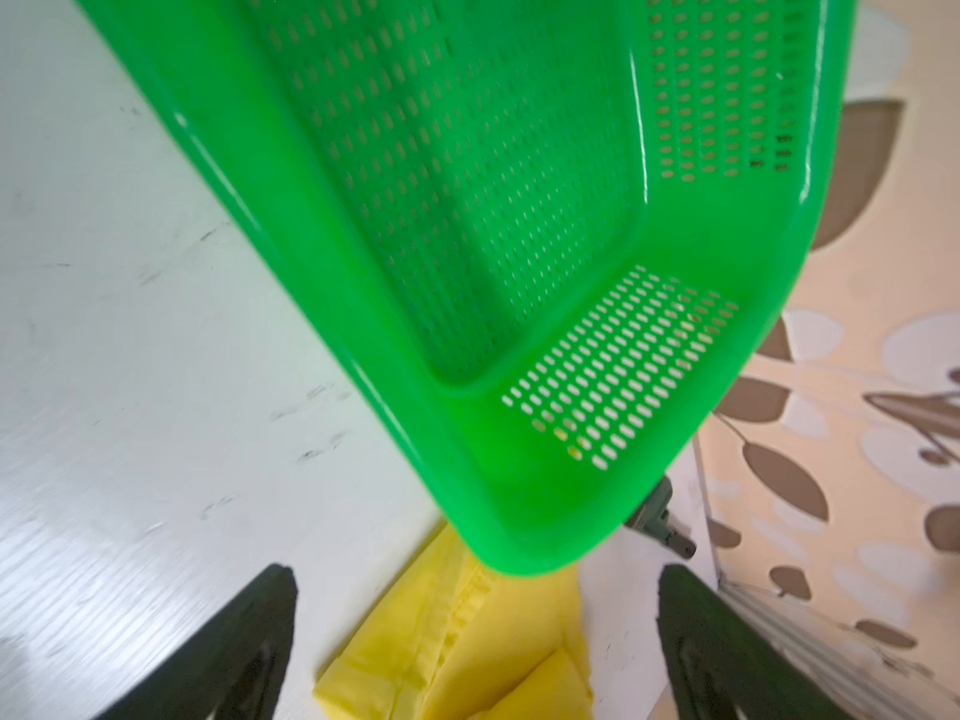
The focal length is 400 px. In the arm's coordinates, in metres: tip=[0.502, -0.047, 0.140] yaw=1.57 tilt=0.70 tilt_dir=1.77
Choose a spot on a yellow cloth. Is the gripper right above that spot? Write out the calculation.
Yellow cloth: pixel (469, 646)
Spot straight below the gripper: (302, 406)
Offset right in the image ≈ 0.089 m
Offset up in the image ≈ -0.210 m
Image right, in the arm's axes = (cos(yaw), sin(yaw)) = (cos(1.57), sin(1.57)) = (0.001, 1.000)
Image up, in the arm's axes = (-sin(yaw), cos(yaw)) = (-1.000, 0.001)
Move = offset right × image right + offset up × image up = 0.089 × (0.001, 1.000) + (-0.210) × (-1.000, 0.001) = (0.210, 0.089) m
Goal = tip + move = (0.502, -0.047) + (0.210, 0.089) = (0.712, 0.042) m
Distance to move = √(0.210² + 0.089²) = 0.228 m
Lined up (within 0.02 m)? 0.228 ≥ 0.02, so no
